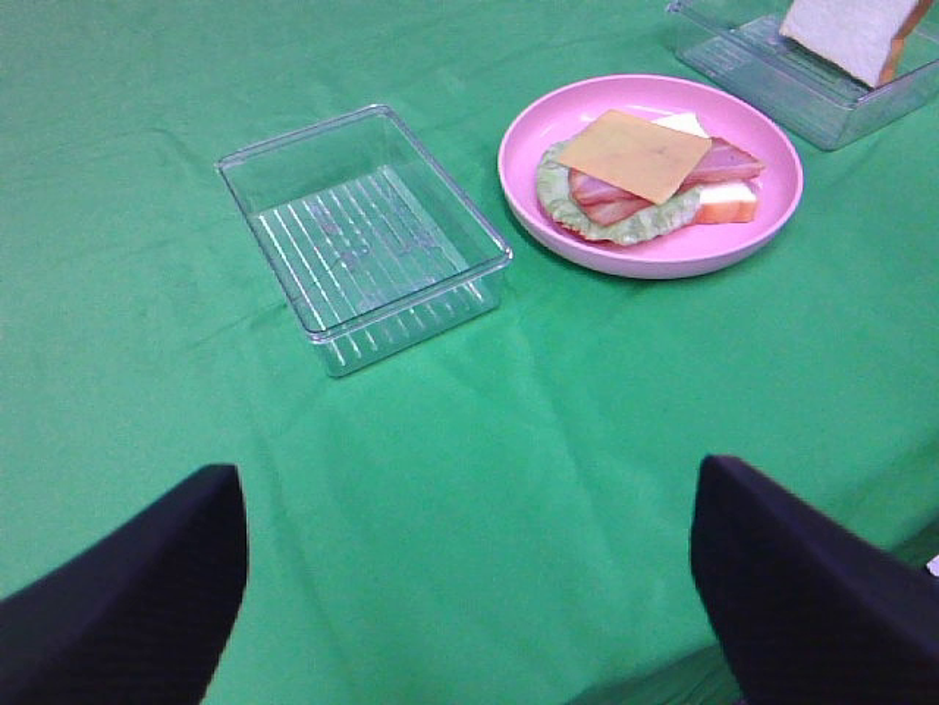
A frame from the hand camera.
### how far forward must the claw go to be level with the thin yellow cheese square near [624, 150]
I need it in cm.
40.2

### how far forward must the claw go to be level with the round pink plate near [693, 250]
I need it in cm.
37.2

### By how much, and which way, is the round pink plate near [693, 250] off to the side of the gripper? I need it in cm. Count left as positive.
-15.8

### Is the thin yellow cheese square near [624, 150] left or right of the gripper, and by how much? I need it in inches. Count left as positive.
-4.5

